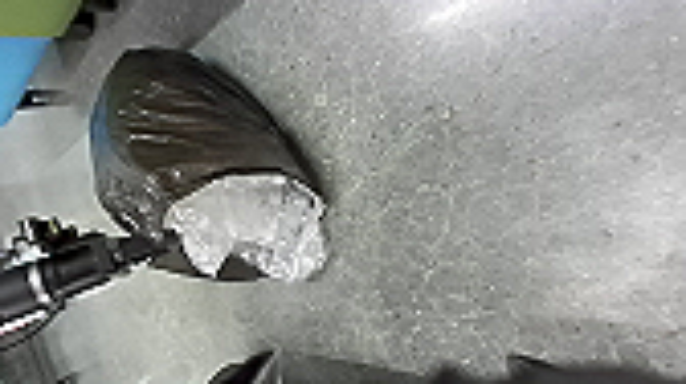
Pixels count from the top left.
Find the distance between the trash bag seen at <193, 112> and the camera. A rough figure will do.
About 0.43 meters
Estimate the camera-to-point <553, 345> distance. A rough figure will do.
About 0.36 meters
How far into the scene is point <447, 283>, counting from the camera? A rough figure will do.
About 0.42 meters
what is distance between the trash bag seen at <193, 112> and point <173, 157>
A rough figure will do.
About 0.06 meters
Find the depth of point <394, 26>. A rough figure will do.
About 0.38 meters
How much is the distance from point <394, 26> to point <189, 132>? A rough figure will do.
About 0.25 meters
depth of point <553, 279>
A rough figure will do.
About 0.35 meters
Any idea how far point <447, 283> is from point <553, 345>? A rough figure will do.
About 0.11 meters
